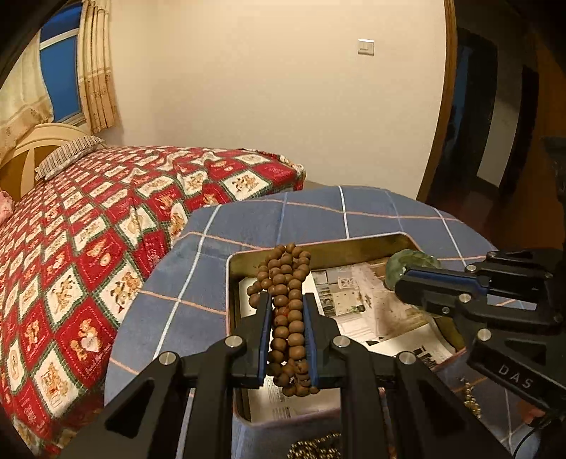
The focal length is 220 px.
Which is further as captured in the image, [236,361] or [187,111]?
[187,111]

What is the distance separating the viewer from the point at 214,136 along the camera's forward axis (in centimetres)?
156.9

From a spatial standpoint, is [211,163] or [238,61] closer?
[211,163]

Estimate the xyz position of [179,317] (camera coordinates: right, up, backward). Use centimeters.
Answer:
(-10.3, -8.5, -18.4)

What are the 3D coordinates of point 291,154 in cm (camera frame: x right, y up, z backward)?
(5.3, 50.1, -139.6)

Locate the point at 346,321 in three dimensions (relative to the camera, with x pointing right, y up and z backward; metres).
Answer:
(0.061, -0.087, -0.189)

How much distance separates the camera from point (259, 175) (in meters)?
0.446

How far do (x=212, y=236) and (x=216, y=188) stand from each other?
16.0 centimetres

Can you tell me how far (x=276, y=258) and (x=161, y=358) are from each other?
95 mm

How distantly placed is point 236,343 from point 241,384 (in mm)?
16

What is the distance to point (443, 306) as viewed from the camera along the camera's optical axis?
0.286ft

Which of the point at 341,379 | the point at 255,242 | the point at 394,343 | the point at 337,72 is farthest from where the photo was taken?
the point at 337,72

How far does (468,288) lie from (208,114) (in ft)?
5.902

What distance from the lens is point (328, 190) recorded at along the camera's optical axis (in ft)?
1.196

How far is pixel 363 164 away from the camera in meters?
1.213

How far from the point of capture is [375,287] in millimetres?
217

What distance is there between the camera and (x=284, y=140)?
135.0 cm

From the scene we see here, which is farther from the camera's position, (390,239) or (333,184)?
(333,184)

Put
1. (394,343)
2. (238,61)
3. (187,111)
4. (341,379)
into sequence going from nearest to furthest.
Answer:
(341,379)
(394,343)
(238,61)
(187,111)

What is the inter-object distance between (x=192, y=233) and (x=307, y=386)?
22.4 cm

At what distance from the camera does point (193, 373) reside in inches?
2.39

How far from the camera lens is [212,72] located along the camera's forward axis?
4.006 ft

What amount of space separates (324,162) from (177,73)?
1.447 m
